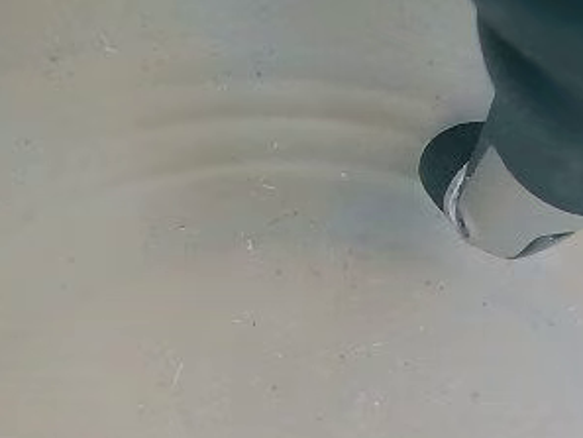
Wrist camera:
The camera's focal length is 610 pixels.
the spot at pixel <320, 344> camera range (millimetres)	115
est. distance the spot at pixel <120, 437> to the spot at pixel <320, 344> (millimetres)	38
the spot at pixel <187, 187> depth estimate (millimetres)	120
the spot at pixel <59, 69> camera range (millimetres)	109
